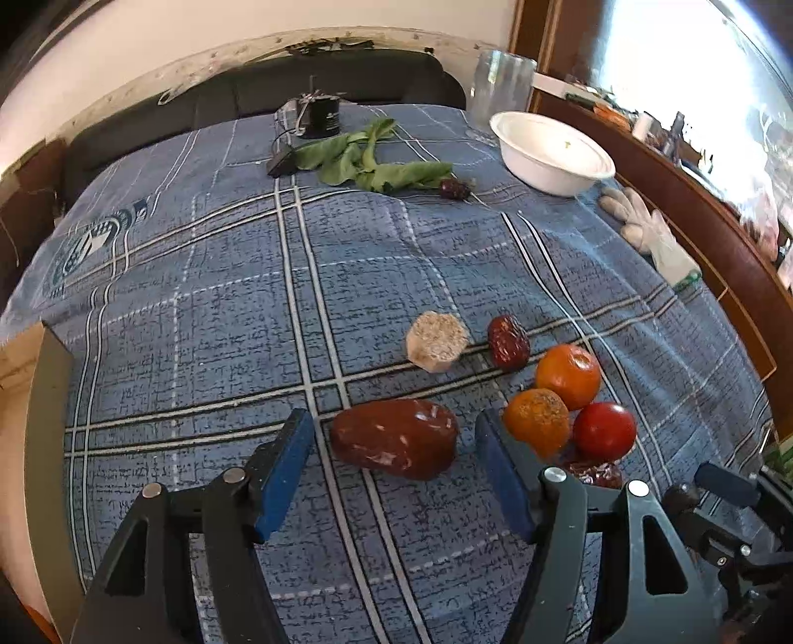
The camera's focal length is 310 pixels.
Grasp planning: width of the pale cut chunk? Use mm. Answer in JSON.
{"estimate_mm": 26}
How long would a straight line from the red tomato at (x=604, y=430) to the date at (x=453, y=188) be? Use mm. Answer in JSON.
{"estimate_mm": 213}
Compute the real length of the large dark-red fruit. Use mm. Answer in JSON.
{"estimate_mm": 46}
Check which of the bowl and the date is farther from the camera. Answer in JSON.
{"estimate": "bowl"}
